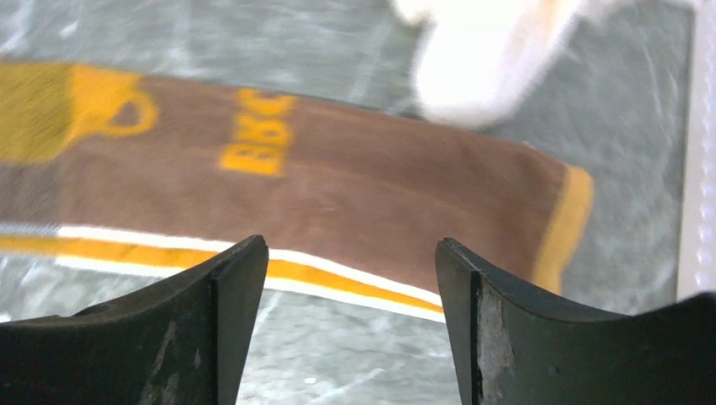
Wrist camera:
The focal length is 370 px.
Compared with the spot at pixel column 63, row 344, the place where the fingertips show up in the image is higher.
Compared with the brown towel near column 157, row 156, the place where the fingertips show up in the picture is lower.
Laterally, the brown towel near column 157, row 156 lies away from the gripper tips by 13.2 cm left.
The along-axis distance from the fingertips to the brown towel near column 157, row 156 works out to 9.5 cm.
